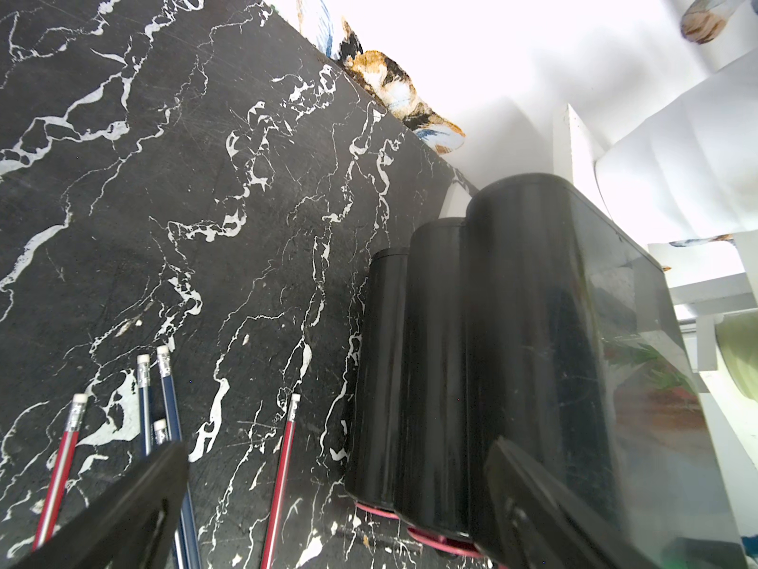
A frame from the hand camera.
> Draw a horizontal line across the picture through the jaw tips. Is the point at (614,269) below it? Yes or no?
No
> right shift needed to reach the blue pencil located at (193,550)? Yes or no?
No
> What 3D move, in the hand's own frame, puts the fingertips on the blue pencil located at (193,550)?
9.0 cm to the left, 14.0 cm down, 4.2 cm forward
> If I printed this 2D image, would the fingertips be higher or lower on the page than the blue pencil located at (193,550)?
Higher
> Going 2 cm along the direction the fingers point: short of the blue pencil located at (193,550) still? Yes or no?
Yes
